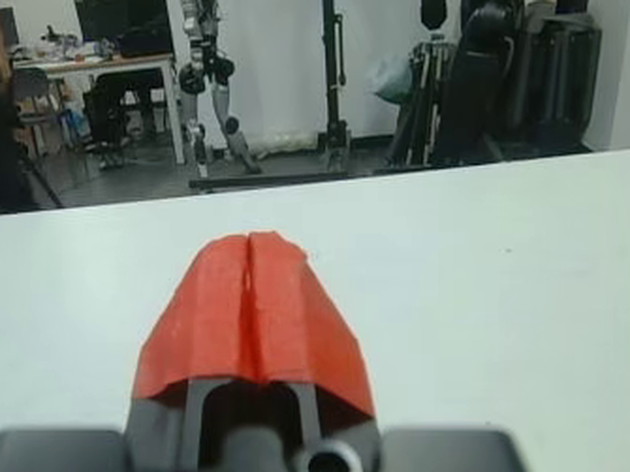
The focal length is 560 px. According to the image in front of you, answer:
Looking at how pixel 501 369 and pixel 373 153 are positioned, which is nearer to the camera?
pixel 501 369

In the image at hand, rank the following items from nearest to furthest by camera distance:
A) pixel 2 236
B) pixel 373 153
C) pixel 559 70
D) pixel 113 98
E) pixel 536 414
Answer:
pixel 536 414 < pixel 2 236 < pixel 559 70 < pixel 373 153 < pixel 113 98

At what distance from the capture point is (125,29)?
3.407 metres

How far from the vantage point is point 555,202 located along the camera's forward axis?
1.731 ft

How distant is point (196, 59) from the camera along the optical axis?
9.992 feet

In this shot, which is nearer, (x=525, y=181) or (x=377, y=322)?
(x=377, y=322)

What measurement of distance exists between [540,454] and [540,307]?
132mm

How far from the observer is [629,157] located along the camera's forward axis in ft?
2.095

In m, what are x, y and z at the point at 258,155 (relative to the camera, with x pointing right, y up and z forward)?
(-0.345, 0.481, 3.432)

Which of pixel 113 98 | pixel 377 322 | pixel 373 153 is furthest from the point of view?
pixel 113 98

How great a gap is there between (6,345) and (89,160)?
395.7 cm

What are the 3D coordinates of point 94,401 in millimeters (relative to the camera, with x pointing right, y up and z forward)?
(-120, -90, 288)

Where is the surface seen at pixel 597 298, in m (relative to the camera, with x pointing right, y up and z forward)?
(0.170, -0.039, 0.362)

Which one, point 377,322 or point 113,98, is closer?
point 377,322

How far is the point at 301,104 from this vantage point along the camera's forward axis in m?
3.331

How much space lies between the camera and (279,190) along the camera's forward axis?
63.3cm

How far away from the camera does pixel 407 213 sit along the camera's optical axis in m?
0.531

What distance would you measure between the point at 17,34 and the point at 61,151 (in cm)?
88.2

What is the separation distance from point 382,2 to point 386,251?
290.9 cm

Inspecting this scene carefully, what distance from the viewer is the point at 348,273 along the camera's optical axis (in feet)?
1.367

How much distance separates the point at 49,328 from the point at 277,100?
307.2 centimetres

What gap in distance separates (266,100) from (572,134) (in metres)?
1.600

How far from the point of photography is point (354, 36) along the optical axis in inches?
124.18
